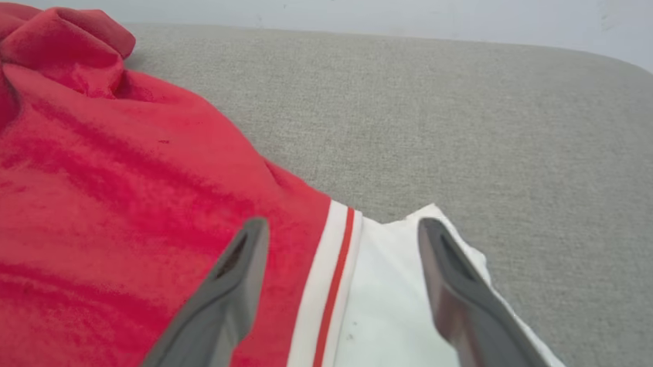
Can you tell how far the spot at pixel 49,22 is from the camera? 24.4 cm or so.
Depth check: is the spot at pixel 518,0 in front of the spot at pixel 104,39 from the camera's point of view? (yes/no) no
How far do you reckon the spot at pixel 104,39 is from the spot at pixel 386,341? About 28.4 cm apart.
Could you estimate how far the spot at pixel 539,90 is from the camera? The camera is 31.0 cm from the spot at pixel 539,90.
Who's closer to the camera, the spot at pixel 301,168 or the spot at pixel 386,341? The spot at pixel 386,341, by the look of it.
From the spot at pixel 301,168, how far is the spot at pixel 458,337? About 16.6 cm, straight-line.
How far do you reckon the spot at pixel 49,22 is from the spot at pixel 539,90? Estimated: 35.9 cm.
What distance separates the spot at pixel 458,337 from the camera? Depth: 7.8 cm.
